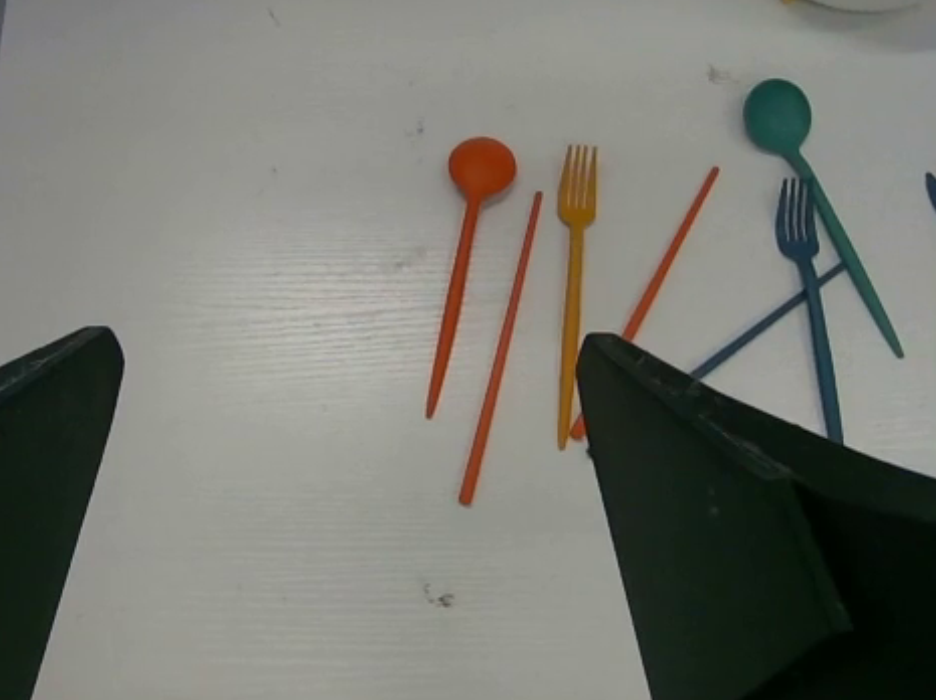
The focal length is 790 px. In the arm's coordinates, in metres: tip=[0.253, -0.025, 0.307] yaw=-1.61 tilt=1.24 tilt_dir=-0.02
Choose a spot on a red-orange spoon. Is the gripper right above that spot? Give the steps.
Red-orange spoon: pixel (480, 163)
Where the gripper would land: (400, 481)
Offset right in the picture ≈ 0.050 m
Offset up in the picture ≈ 0.182 m
Picture right, in the arm's axes = (cos(yaw), sin(yaw)) = (cos(-1.61), sin(-1.61)) = (-0.039, -0.999)
Picture up, in the arm's axes = (-sin(yaw), cos(yaw)) = (0.999, -0.039)
Move = offset right · picture right + offset up · picture up = 0.050 · (-0.039, -0.999) + 0.182 · (0.999, -0.039) = (0.180, -0.057) m
Goal = tip + move = (0.253, -0.025) + (0.180, -0.057) = (0.433, -0.082) m
Length of the move = √(0.180² + (-0.057)²) = 0.189 m
Lined up (within 0.02 m)? 0.189 ≥ 0.02, so no
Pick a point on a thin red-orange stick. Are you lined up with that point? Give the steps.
Thin red-orange stick: pixel (520, 274)
Where the gripper would land: (400, 481)
Offset right in the picture ≈ 0.072 m
Offset up in the picture ≈ 0.116 m
Picture right, in the arm's axes = (cos(yaw), sin(yaw)) = (cos(-1.61), sin(-1.61)) = (-0.039, -0.999)
Picture up, in the arm's axes = (-sin(yaw), cos(yaw)) = (0.999, -0.039)
Move = offset right · picture right + offset up · picture up = 0.072 · (-0.039, -0.999) + 0.116 · (0.999, -0.039) = (0.113, -0.076) m
Goal = tip + move = (0.253, -0.025) + (0.113, -0.076) = (0.366, -0.101) m
Length of the move = √(0.113² + (-0.076)²) = 0.136 m
Lined up (within 0.02 m)? 0.136 ≥ 0.02, so no
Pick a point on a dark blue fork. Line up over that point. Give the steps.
Dark blue fork: pixel (794, 224)
Where the gripper would land: (400, 481)
Offset right in the picture ≈ 0.233 m
Offset up in the picture ≈ 0.143 m
Picture right, in the arm's axes = (cos(yaw), sin(yaw)) = (cos(-1.61), sin(-1.61)) = (-0.039, -0.999)
Picture up, in the arm's axes = (-sin(yaw), cos(yaw)) = (0.999, -0.039)
Move = offset right · picture right + offset up · picture up = 0.233 · (-0.039, -0.999) + 0.143 · (0.999, -0.039) = (0.134, -0.238) m
Goal = tip + move = (0.253, -0.025) + (0.134, -0.238) = (0.387, -0.263) m
Length of the move = √(0.134² + (-0.238)²) = 0.273 m
Already lined up (within 0.02 m)? 0.273 ≥ 0.02, so no
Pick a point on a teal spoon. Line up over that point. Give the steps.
Teal spoon: pixel (775, 113)
Where the gripper would land: (400, 481)
Offset right in the picture ≈ 0.228 m
Offset up in the picture ≈ 0.208 m
Picture right, in the arm's axes = (cos(yaw), sin(yaw)) = (cos(-1.61), sin(-1.61)) = (-0.039, -0.999)
Picture up, in the arm's axes = (-sin(yaw), cos(yaw)) = (0.999, -0.039)
Move = offset right · picture right + offset up · picture up = 0.228 · (-0.039, -0.999) + 0.208 · (0.999, -0.039) = (0.199, -0.236) m
Goal = tip + move = (0.253, -0.025) + (0.199, -0.236) = (0.452, -0.261) m
Length of the move = √(0.199² + (-0.236)²) = 0.309 m
Already lined up (within 0.02 m)? 0.309 ≥ 0.02, so no
